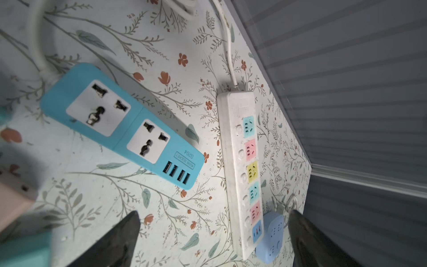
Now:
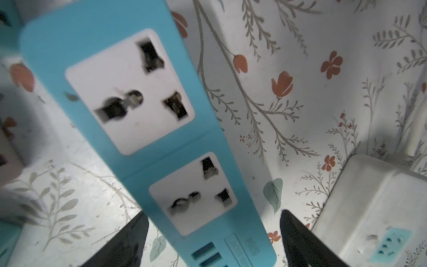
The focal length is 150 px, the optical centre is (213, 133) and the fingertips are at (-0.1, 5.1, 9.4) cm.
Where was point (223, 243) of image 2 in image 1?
[174, 158]
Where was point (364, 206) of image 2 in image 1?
[228, 115]
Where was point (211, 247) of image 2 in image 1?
[170, 164]
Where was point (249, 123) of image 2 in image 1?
[158, 103]
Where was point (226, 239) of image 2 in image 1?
[175, 156]
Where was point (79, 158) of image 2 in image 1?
[71, 167]
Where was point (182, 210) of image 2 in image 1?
[147, 151]
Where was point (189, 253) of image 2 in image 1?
[161, 171]
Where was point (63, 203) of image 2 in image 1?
[73, 201]
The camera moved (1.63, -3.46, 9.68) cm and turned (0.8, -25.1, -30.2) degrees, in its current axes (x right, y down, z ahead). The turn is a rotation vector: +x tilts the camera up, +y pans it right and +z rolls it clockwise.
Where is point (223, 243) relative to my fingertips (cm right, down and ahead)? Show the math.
In image 1: (174, 158)
Lens distortion: small
Corrected for the turn = (174, 158) rotated by (-0.8, 25.1, 30.2) degrees = (230, 154)
Disparity in y = 154 - 243 = -89 px
Pixels from centre = 154 - 133 = 21 px
Depth = (focal length · move down - pixels from centre · move ahead) / disparity = (150 · (-3.46) - 21 · 9.68) / (-89) = (-519 - 203.28) / (-89) = -722.28 / (-89) = 8.1 cm
Right of the camera ≈ 0.5 cm
Down from the camera ≈ 5.6 cm
From the fingertips = (right, down, depth) - fingertips = (0.5, 5.6, 8.1) - (-0.1, 5.1, 9.4) = (0.6, 0.5, -1.3) cm
If I closed now, would that point be between the fingertips? yes
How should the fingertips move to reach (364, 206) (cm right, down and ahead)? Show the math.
In image 1: (228, 115)
Lens distortion: small, but non-square pixels can throw off triangulation
Depth ≈ 11.3 cm
Right of the camera ≈ 11.4 cm
Down from the camera ≈ 5.2 cm
From the fingertips = (right, down, depth) - fingertips = (11.4, 5.2, 11.3) - (-0.1, 5.1, 9.4) = (11.5, 0.1, 1.9) cm
If I closed now, would that point be between the fingertips? no
